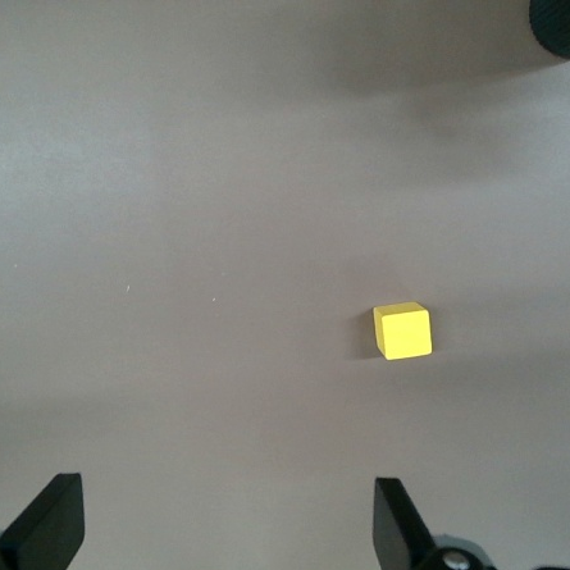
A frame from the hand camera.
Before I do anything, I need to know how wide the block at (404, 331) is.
roughly 61 mm
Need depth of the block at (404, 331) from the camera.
roughly 524 mm
